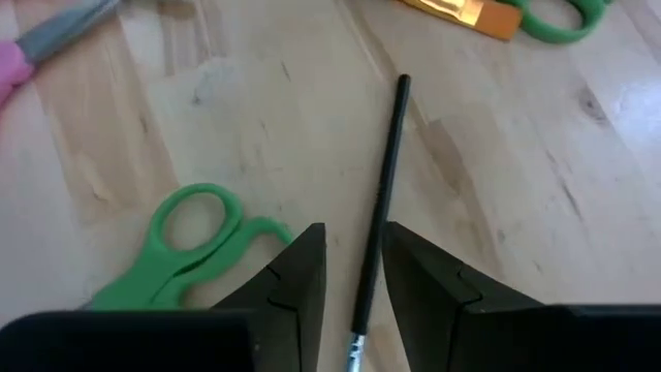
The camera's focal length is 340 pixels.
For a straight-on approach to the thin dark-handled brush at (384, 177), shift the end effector 1.2 centimetres to the right and 1.1 centimetres up.
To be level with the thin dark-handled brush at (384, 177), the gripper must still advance 3.3 centimetres.
